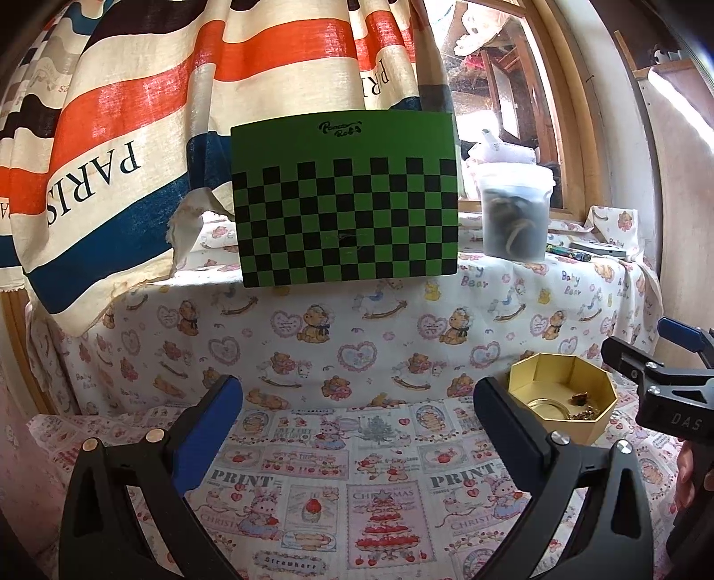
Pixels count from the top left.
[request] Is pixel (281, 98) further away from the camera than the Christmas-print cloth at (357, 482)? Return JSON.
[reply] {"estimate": true}
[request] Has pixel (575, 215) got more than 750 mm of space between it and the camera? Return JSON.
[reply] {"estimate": false}
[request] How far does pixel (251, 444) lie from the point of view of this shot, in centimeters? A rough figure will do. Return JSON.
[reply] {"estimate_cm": 21}
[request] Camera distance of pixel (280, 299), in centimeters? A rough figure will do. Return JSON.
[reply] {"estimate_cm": 23}
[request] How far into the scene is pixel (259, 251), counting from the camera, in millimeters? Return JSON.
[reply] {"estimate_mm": 200}
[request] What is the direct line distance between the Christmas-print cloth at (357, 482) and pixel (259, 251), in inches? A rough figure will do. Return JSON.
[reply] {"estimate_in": 8}
